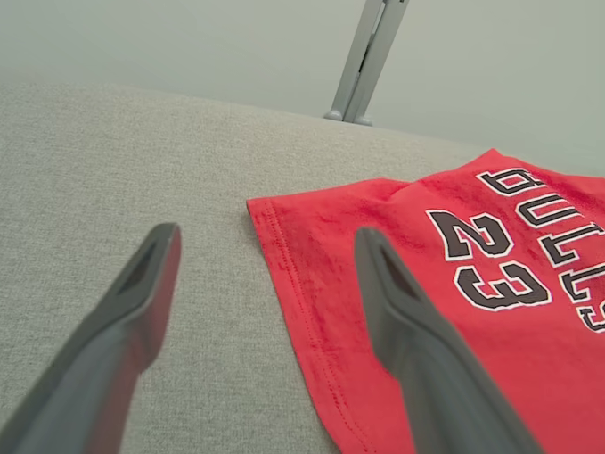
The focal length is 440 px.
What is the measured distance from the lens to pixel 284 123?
49.5 cm

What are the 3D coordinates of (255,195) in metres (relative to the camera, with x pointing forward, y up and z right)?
(0.357, 0.026, -0.039)

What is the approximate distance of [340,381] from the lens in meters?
0.253

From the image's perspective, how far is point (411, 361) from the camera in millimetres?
77

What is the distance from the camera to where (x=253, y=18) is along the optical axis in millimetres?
772

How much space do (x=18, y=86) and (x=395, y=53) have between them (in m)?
0.677

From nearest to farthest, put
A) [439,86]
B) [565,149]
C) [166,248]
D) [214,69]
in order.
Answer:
[166,248]
[214,69]
[439,86]
[565,149]

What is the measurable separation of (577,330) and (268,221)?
0.759ft

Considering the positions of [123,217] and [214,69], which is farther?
[214,69]

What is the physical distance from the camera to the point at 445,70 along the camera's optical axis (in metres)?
0.894

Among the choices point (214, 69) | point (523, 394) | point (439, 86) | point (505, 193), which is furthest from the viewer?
point (439, 86)

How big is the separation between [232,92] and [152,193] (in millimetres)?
581

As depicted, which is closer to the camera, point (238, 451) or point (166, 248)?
point (166, 248)

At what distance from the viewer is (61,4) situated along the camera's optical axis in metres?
0.701

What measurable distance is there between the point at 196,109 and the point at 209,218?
0.648 ft

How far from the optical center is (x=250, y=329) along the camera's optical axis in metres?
0.263

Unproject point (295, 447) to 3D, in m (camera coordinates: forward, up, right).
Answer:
(0.226, -0.114, -0.004)

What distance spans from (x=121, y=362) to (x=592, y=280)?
392 mm

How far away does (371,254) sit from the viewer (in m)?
0.097

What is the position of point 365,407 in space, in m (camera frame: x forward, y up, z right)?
(0.247, -0.100, 0.035)

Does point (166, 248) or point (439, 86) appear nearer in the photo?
point (166, 248)

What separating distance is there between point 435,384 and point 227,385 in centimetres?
18.6

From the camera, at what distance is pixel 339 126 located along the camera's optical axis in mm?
535
